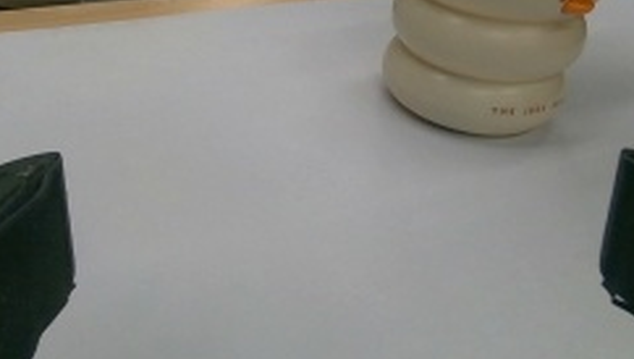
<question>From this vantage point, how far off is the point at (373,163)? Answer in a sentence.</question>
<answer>The point at (373,163) has a depth from the camera of 0.286 m.</answer>
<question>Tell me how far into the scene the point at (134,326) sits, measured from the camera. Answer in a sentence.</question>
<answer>The point at (134,326) lies at roughly 0.194 m from the camera.</answer>
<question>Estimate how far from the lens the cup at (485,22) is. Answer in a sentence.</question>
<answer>From where the picture was taken, the cup at (485,22) is about 0.279 m away.</answer>
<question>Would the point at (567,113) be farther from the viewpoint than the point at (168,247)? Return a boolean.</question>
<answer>true</answer>
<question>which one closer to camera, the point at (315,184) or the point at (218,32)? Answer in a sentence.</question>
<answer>The nearer to the camera, of the point at (315,184) and the point at (218,32), is the point at (315,184).</answer>
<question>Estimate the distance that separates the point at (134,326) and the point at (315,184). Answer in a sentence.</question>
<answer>The point at (134,326) and the point at (315,184) sit about 0.108 m from each other.</answer>
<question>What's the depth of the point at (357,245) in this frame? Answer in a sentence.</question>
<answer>Judging by eye, the point at (357,245) is 0.239 m from the camera.</answer>
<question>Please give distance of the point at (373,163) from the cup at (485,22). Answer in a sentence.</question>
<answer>The distance of the point at (373,163) from the cup at (485,22) is about 0.088 m.</answer>
